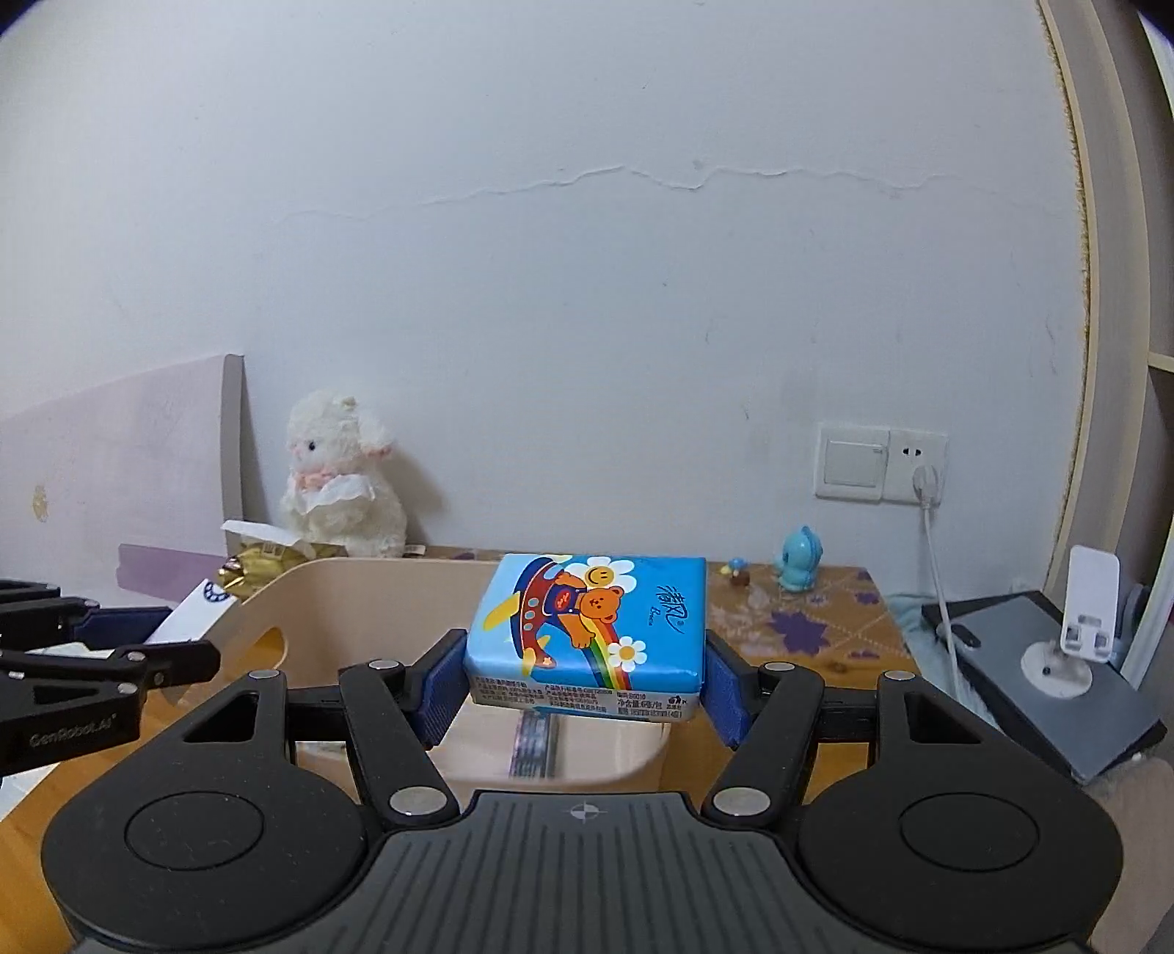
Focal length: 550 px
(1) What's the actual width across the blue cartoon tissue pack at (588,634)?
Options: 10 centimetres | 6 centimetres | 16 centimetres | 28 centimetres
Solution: 6 centimetres
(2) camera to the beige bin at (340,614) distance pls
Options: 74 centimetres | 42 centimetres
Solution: 42 centimetres
